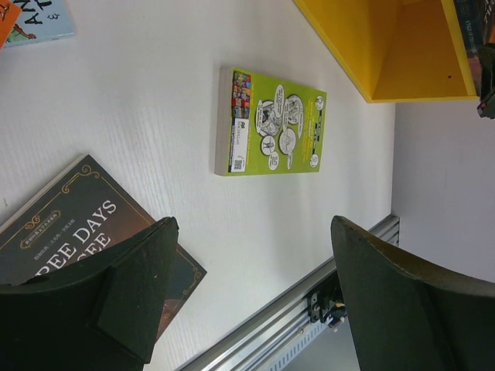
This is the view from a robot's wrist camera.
Distance check: which is farther from the gripper's fingertips, the blue book at column 43, row 21 or the dark paperback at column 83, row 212? The blue book
Reply with right or left: which side of the blue book at column 43, row 21 is the green book at column 271, row 116 on in the image? Right
Assuming the dark paperback stays put, should the green book at column 271, row 116 be carried down or up in the picture to reach it? Down
